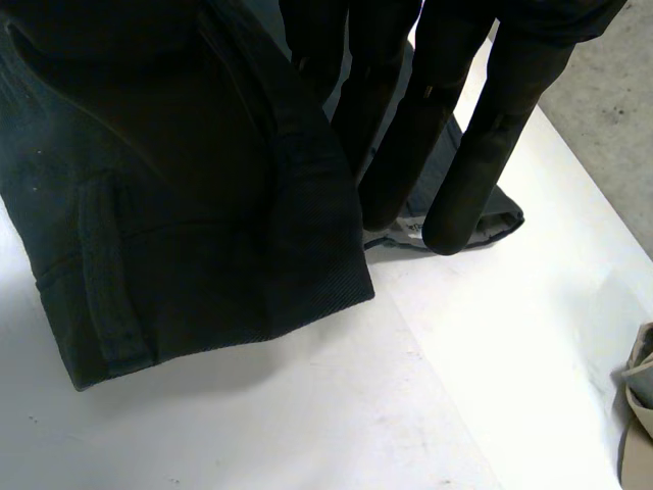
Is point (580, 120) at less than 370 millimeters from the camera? nope
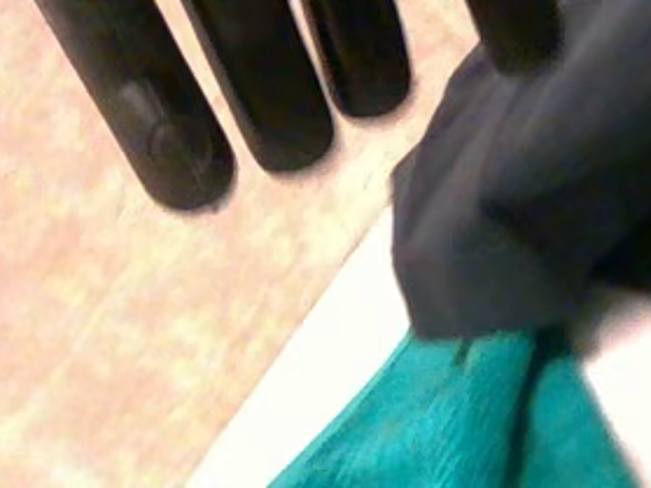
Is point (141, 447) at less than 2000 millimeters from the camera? yep
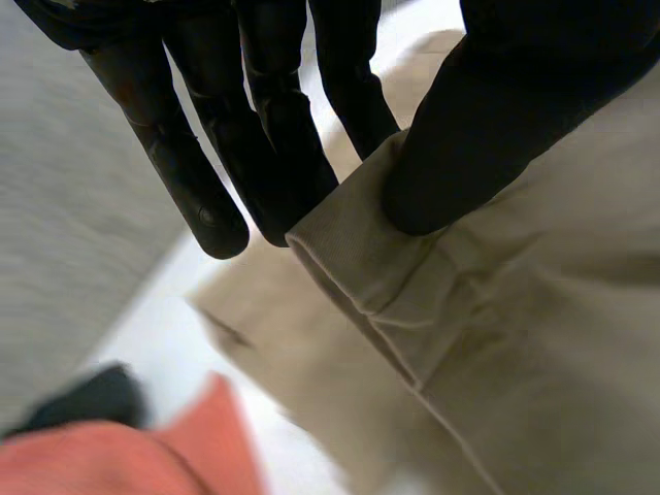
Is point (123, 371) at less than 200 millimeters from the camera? nope
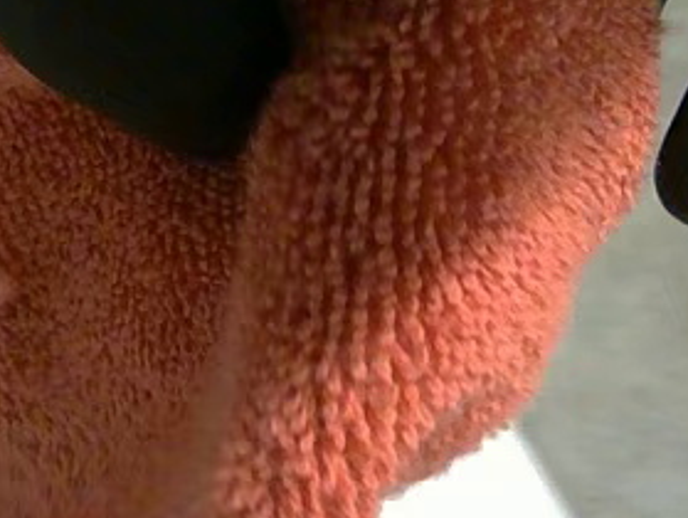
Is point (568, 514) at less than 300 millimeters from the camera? nope
